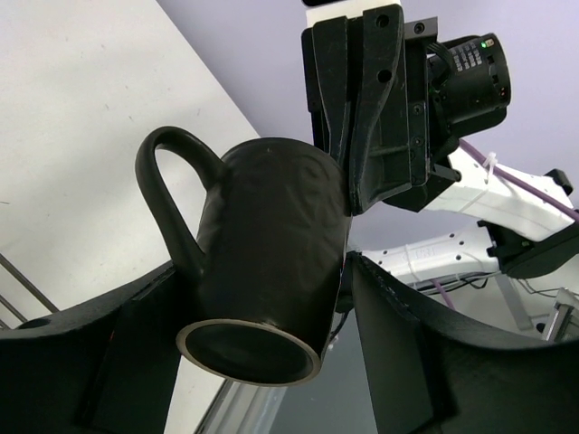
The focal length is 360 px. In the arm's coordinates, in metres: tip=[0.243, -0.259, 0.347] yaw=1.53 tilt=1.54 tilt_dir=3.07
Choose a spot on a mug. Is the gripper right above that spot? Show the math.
Mug: at (272, 245)
Going straight down, the gripper lands at: (274, 261)
Offset right in the image ≈ -0.021 m
Offset up in the image ≈ -0.012 m (as if seen from straight overhead; perspective puts the point's pixel above the landing spot)
Image right, in the arm's axes = (cos(yaw), sin(yaw)) = (cos(1.53), sin(1.53)) = (0.041, 0.999)
Image up, in the arm's axes = (-sin(yaw), cos(yaw)) = (-0.999, 0.041)
Move = offset right × image right + offset up × image up = -0.021 × (0.041, 0.999) + (-0.012) × (-0.999, 0.041) = (0.011, -0.021) m
Target = tip + move = (0.243, -0.259) + (0.011, -0.021) = (0.254, -0.280) m
Length of the move = √(0.011² + (-0.021)²) = 0.024 m
Lined up (within 0.02 m)? 0.024 ≥ 0.02, so no
